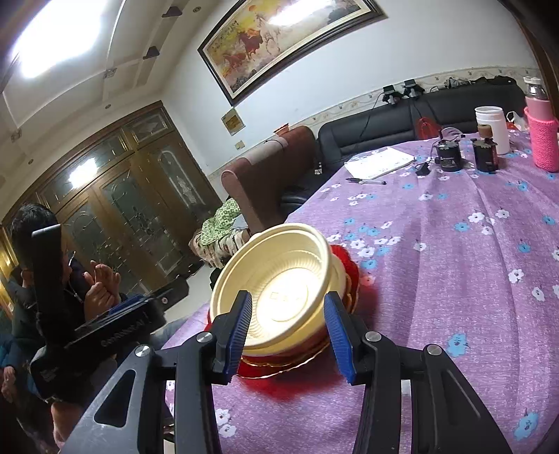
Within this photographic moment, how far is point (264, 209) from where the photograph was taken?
4.805 feet

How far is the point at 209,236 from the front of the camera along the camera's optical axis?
211.9 centimetres

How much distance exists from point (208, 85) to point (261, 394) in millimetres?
2920

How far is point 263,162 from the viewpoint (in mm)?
1420

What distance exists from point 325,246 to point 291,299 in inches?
2.63

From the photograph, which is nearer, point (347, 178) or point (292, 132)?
point (347, 178)

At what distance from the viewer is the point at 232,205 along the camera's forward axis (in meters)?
2.01

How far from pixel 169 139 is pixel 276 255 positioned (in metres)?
3.43

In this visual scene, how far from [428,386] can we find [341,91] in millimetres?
1929

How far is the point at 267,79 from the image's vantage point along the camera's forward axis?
1.66 metres

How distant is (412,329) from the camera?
16.4 centimetres

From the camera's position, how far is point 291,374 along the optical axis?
185mm

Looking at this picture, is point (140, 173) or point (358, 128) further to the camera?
point (140, 173)

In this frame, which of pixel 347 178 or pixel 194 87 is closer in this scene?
pixel 347 178

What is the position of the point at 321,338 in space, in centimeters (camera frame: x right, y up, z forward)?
(3.2, -8.2, 16.5)

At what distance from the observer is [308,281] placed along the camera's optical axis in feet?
0.71

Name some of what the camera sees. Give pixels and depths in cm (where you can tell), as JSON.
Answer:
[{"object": "seated person", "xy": [23, 311]}, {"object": "white cup", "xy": [500, 138]}, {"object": "purple flowered cloth", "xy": [454, 262], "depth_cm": 19.0}]

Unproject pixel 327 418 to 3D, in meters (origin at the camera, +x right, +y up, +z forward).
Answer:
(0.036, -0.148, 0.130)
